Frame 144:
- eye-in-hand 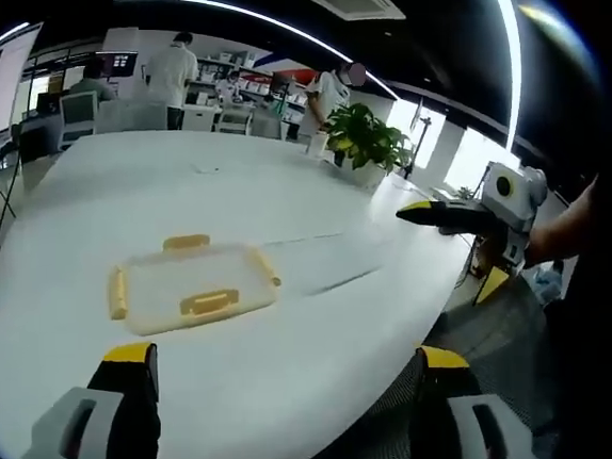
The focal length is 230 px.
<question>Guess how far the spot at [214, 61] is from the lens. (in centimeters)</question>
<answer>403 centimetres.</answer>
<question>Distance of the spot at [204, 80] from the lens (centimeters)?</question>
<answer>420 centimetres.</answer>
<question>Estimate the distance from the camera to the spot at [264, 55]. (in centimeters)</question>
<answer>466 centimetres.</answer>
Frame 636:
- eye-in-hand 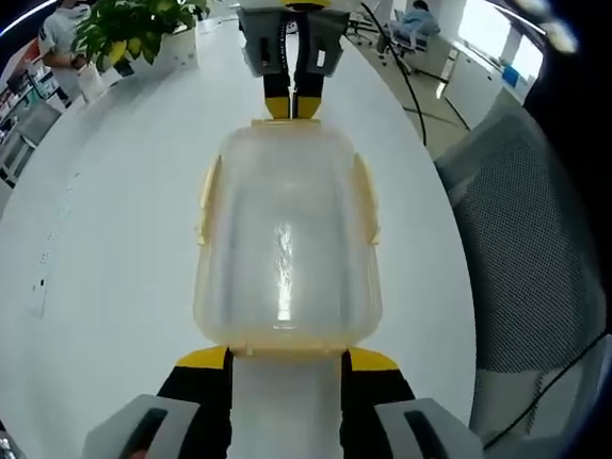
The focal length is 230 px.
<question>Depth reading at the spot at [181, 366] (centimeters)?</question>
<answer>7 centimetres.</answer>
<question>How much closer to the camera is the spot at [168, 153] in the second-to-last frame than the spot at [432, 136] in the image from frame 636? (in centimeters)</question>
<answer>115 centimetres.</answer>
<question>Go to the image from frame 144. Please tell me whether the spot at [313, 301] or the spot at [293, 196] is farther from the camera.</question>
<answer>The spot at [293, 196].</answer>
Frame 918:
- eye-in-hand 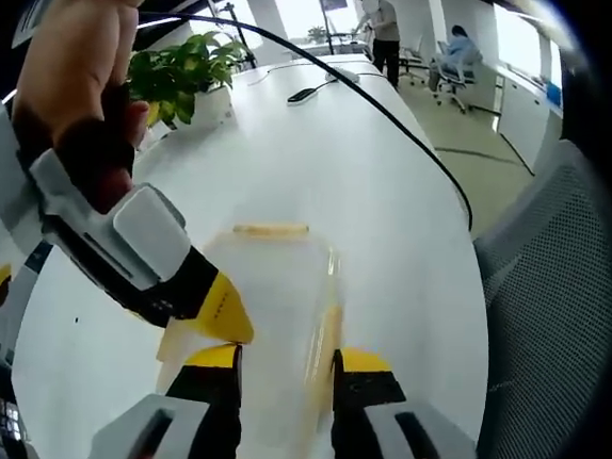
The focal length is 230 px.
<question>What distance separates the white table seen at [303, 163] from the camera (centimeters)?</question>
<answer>35 centimetres.</answer>
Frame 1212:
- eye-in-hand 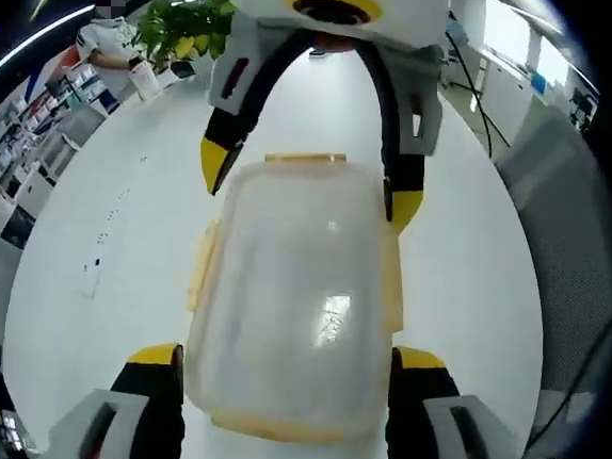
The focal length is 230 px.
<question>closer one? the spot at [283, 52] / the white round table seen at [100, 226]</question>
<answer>The spot at [283, 52].</answer>
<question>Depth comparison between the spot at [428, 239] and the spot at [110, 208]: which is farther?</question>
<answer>The spot at [110, 208].</answer>
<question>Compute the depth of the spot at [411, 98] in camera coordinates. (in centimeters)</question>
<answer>9 centimetres.</answer>
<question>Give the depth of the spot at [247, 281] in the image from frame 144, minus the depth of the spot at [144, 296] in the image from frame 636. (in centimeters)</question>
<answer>9 centimetres.</answer>
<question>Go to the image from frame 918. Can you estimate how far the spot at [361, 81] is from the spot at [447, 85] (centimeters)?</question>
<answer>336 centimetres.</answer>
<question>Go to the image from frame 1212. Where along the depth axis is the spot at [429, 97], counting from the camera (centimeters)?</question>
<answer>9 centimetres.</answer>
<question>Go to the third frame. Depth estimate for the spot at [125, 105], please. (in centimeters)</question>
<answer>6 centimetres.</answer>
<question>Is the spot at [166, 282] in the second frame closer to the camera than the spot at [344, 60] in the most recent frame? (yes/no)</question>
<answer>Yes.</answer>
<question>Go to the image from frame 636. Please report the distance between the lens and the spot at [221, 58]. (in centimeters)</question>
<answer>44 centimetres.</answer>
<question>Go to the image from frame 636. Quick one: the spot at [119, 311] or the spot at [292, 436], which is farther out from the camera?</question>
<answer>The spot at [119, 311].</answer>
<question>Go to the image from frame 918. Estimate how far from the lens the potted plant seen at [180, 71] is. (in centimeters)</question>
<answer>38 centimetres.</answer>
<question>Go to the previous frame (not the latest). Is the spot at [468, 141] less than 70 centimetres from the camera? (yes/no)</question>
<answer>No.</answer>
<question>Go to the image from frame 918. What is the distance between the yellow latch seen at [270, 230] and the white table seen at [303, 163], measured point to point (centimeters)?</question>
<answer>14 centimetres.</answer>
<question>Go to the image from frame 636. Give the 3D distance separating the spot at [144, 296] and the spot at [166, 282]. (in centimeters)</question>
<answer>3 centimetres.</answer>
